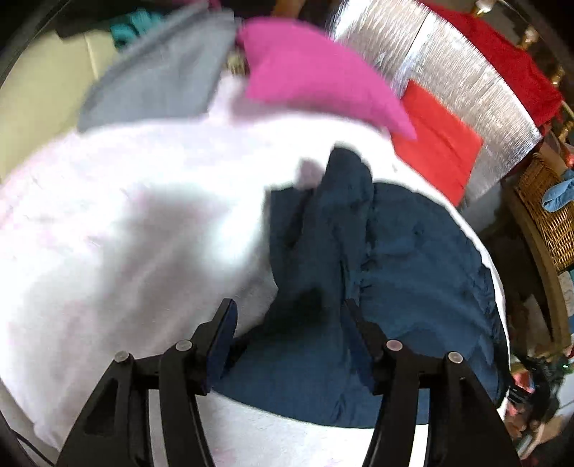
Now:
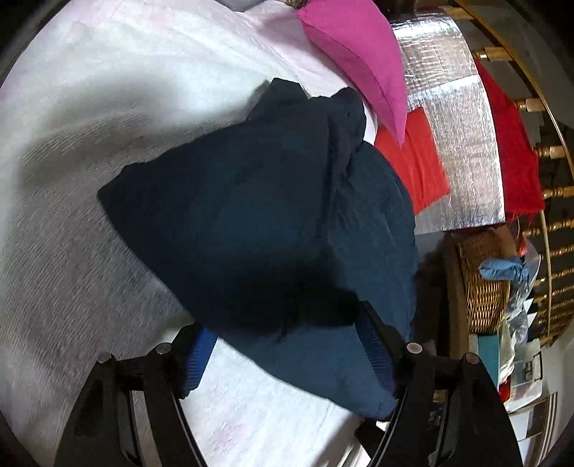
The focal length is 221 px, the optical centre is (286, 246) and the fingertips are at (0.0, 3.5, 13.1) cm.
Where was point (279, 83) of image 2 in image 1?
[278, 196]
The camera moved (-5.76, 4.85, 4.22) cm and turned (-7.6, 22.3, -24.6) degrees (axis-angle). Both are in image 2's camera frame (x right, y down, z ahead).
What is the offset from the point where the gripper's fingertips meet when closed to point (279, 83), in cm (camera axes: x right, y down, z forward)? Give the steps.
Same point in image 1: (278, 196)
Lens distortion: significant, but it mostly cancels in the depth
With the camera's turn undone = (278, 196) rotated by (7.6, -22.3, 24.6) degrees = (219, 141)
Disparity in x = 219 − 279 = -60 px
Pixels from centre = 219 − 286 = -67 px
Depth = (focal length × move right − pixels from centre × move ahead) ÷ disparity = (221 × (-5.76) − (-67) × 4.22) ÷ (-60) = (-1272.96 − (-282.74)) ÷ (-60) = -990.22 ÷ (-60) = 16.5 cm
Right of the camera ≈ -0.6 cm
Down from the camera ≈ -15.2 cm
From the fingertips = (right, down, depth) − fingertips = (-0.6, -15.2, 16.5) − (0.0, 3.5, 13.1) = (-0.6, -18.7, 3.4) cm
Between the fingers? no
